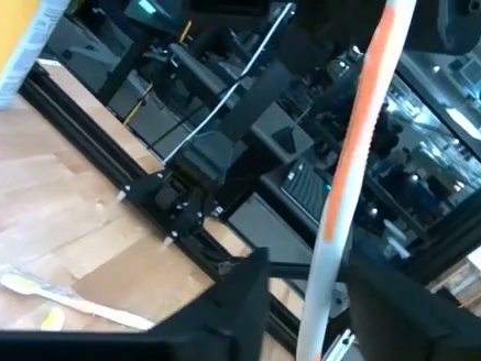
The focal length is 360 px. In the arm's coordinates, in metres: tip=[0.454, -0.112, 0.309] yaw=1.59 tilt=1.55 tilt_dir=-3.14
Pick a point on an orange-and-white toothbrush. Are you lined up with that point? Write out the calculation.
Orange-and-white toothbrush: at (352, 143)
Going straight down, the gripper lands at: (307, 263)
Offset right in the picture ~ -0.016 m (measured in the arm's xy plane; from this camera angle, the point appears right of the landing spot)
Offset up in the picture ~ 0.012 m
Picture right, in the arm's axes = (cos(yaw), sin(yaw)) = (cos(1.59), sin(1.59)) = (-0.019, 1.000)
Picture up, in the arm's axes = (-sin(yaw), cos(yaw)) = (-1.000, -0.019)
Move = offset right * picture right + offset up * picture up = -0.016 * (-0.019, 1.000) + 0.012 * (-1.000, -0.019) = (-0.012, -0.016) m
Target = tip + move = (0.454, -0.112) + (-0.012, -0.016) = (0.442, -0.128) m
Length of the move = sqrt((-0.012)**2 + (-0.016)**2) = 0.02000 m
Lined up (within 0.02 m)? 0.02000 >= 0.02, so no
